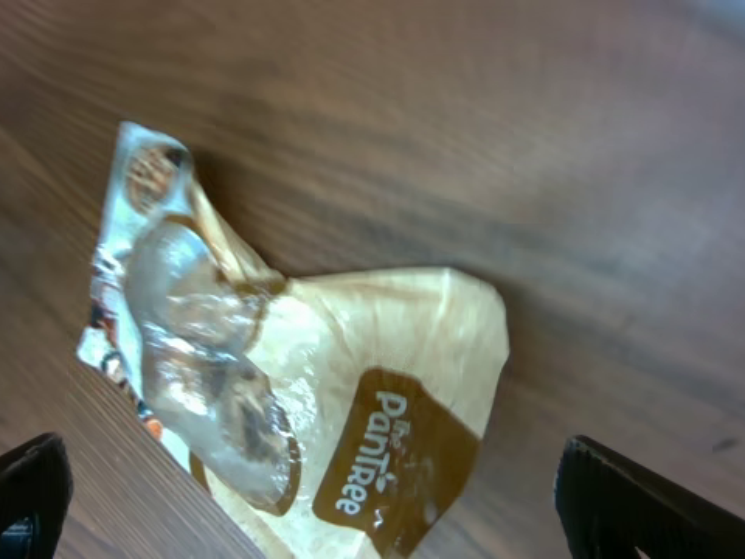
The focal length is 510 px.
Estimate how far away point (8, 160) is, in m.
0.329
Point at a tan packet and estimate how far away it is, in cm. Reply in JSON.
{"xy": [309, 382], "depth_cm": 20.1}
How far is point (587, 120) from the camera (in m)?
0.202
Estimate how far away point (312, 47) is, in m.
0.246
